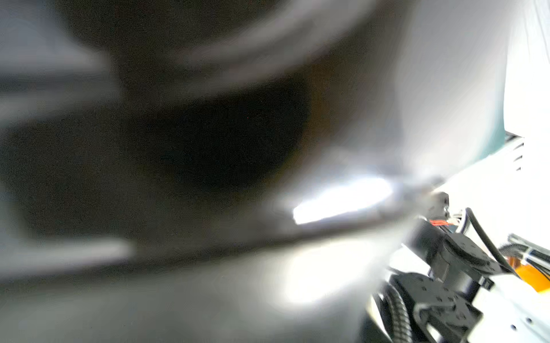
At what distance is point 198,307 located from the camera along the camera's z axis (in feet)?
0.216

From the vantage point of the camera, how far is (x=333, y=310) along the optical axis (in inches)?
2.87

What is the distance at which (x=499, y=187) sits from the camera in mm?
413

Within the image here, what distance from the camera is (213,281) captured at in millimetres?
49

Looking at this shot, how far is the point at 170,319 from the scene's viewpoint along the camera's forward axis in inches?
1.86
